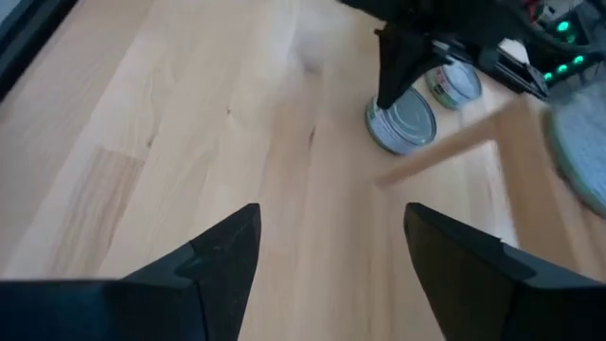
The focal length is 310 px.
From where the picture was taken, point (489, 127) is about 21.7 centimeters away.
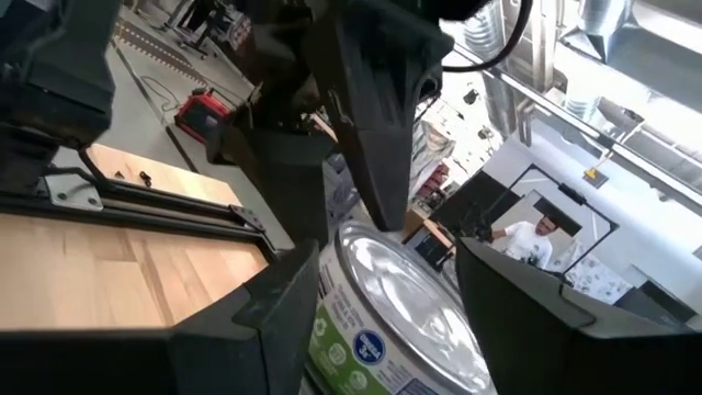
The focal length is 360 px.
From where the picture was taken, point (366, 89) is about 13.9 centimeters away.
